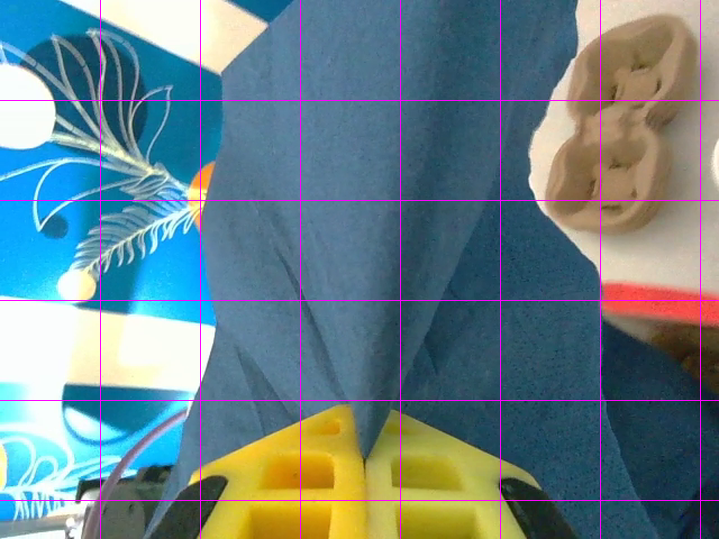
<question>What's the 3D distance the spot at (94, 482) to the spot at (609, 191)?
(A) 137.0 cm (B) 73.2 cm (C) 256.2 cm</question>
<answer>B</answer>
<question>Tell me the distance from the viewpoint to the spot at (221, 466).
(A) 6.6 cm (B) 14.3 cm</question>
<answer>A</answer>
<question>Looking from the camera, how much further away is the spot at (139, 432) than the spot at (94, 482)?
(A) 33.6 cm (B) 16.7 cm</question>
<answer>B</answer>
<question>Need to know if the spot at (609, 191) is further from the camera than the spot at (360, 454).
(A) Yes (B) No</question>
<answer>A</answer>
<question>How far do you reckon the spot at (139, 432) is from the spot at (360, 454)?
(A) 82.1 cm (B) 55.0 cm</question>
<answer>A</answer>
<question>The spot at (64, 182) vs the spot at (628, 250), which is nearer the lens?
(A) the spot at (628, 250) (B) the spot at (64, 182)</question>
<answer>A</answer>
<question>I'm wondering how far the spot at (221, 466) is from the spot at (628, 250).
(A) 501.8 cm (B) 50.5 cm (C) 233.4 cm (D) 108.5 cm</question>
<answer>B</answer>
